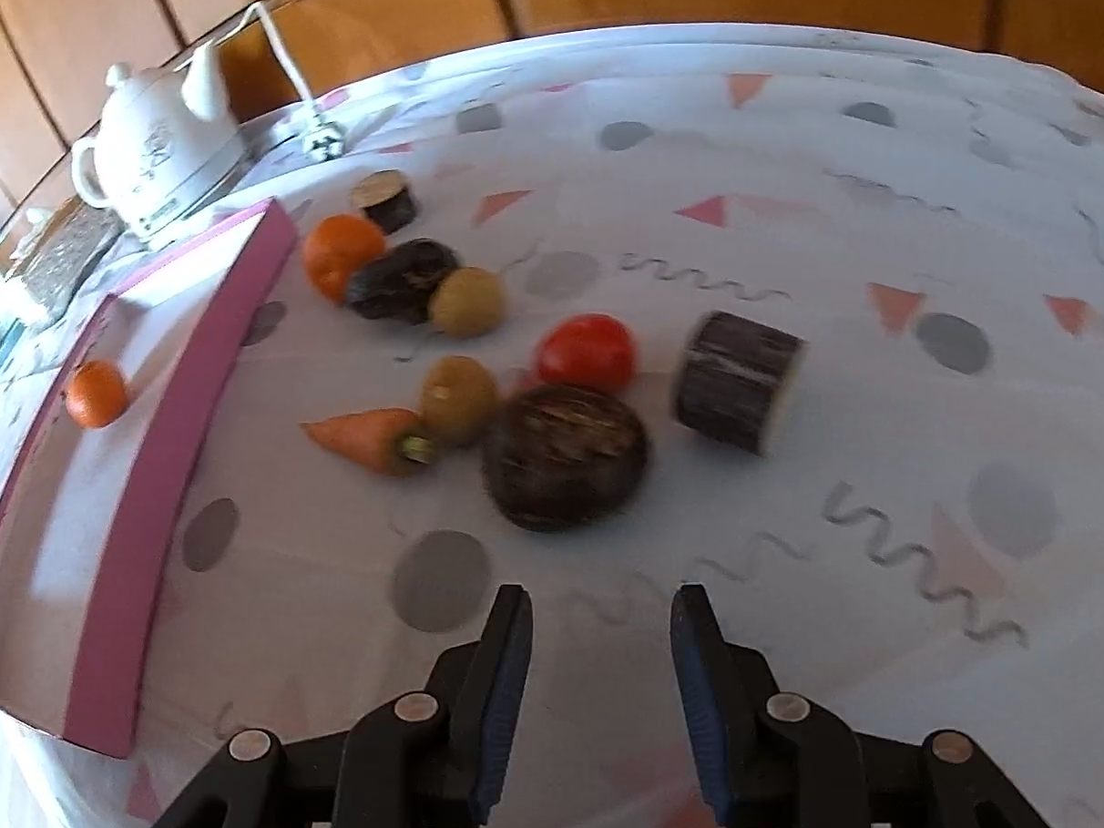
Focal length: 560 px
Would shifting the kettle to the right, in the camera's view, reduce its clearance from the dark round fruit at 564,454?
yes
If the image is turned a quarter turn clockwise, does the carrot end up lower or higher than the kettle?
lower
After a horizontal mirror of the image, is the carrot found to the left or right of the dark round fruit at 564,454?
right
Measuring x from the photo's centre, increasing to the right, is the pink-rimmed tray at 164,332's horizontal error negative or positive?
negative
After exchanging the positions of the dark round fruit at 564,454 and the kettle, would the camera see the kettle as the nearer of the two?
yes
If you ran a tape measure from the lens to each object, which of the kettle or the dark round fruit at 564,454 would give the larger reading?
the kettle
